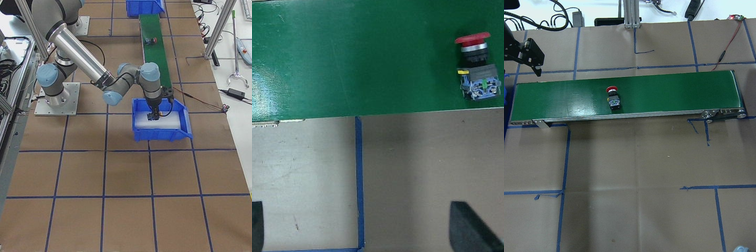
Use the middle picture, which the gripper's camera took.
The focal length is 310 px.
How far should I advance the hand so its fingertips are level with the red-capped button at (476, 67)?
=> Approximately 219 millimeters
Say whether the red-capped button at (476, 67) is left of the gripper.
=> No
